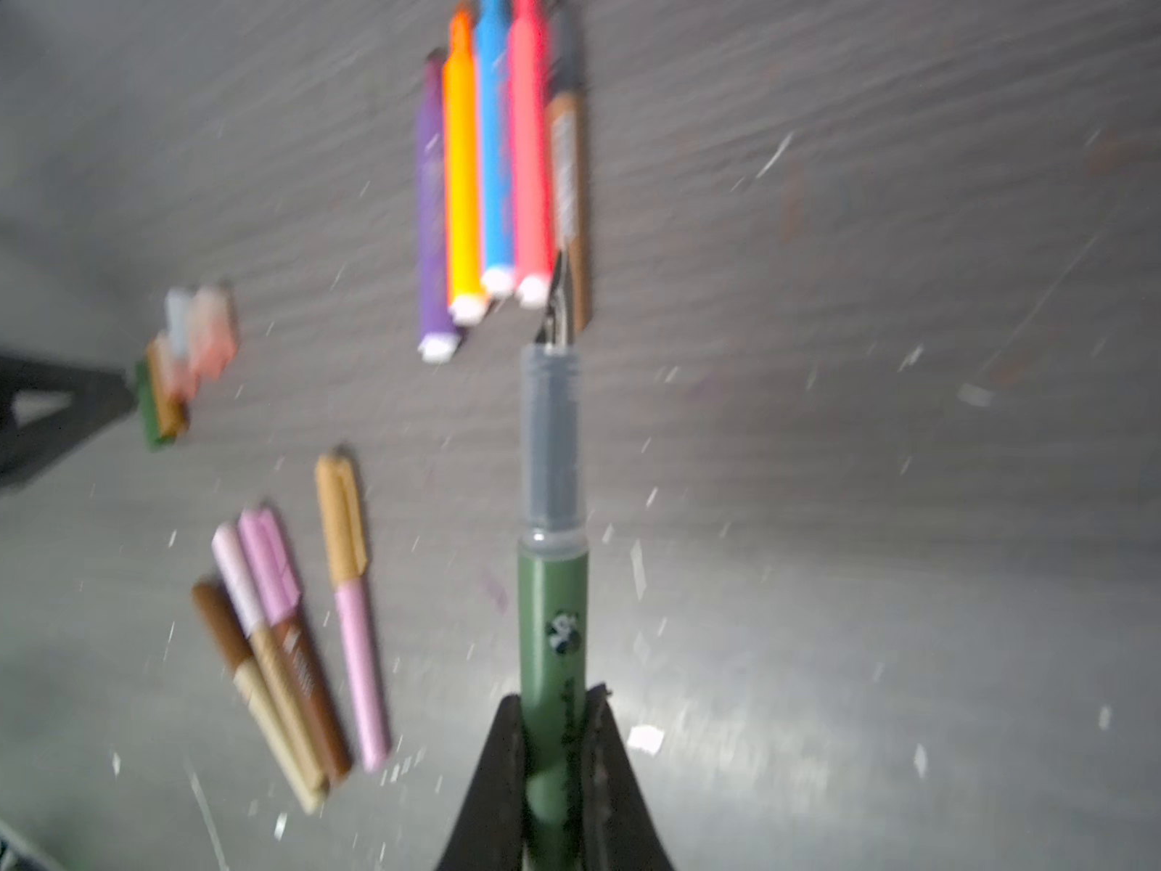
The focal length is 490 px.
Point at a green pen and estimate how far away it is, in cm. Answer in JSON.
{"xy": [556, 539], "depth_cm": 8.4}
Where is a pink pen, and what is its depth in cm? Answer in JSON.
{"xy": [261, 536], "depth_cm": 26.4}
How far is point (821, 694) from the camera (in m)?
0.151
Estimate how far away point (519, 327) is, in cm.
19.9
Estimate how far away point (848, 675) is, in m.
0.147
